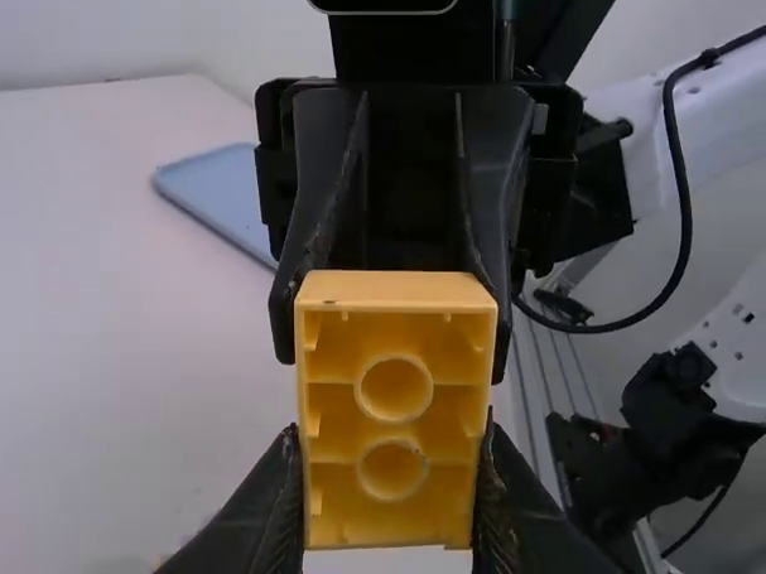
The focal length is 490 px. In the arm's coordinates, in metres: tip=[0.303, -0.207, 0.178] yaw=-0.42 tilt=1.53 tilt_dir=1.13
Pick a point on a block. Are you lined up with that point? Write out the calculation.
Block: pixel (394, 346)
Spot straight below the gripper: (375, 454)
Error right in the picture ≈ -0.011 m (measured in the arm's xy plane; from this camera angle, the point appears right of the landing spot)
Error up in the picture ≈ -0.003 m
Picture right, in the arm's axes = (cos(yaw), sin(yaw)) = (cos(-0.42), sin(-0.42)) = (0.913, -0.408)
Picture up, in the arm's axes = (-sin(yaw), cos(yaw)) = (0.408, 0.913)
Move = error right * picture right + error up * picture up = -0.011 * (0.913, -0.408) + (-0.003) * (0.408, 0.913) = (-0.011, 0.002) m
New position = tip + move = (0.303, -0.207) + (-0.011, 0.002) = (0.292, -0.205) m
Length of the move = sqrt((-0.011)^2 + 0.002^2) = 0.011 m
Lined up (within 0.02 m)? 0.011 < 0.02, so yes
